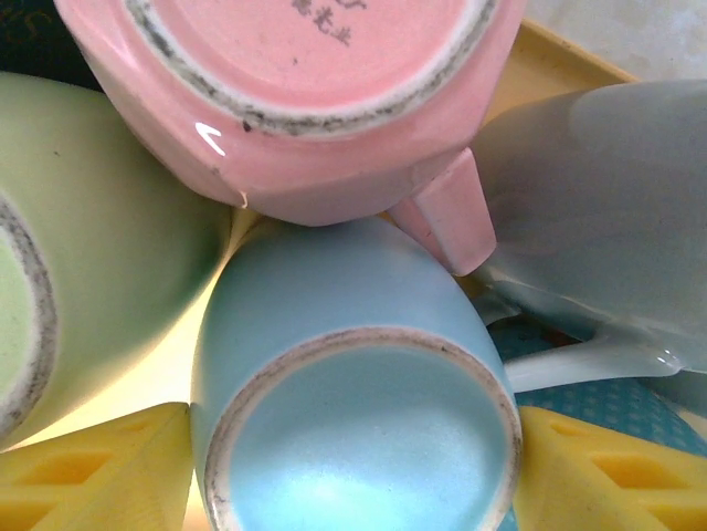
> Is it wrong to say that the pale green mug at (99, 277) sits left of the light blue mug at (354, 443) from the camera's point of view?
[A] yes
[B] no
[B] no
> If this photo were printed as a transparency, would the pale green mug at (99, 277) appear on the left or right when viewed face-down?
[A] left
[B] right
[B] right
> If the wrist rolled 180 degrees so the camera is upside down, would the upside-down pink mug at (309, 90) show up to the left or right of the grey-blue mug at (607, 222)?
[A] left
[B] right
[B] right
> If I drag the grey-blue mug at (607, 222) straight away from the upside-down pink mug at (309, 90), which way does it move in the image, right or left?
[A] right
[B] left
[A] right
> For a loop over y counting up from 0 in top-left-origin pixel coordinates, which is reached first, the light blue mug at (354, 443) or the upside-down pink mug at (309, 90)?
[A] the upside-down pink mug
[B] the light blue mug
[A] the upside-down pink mug
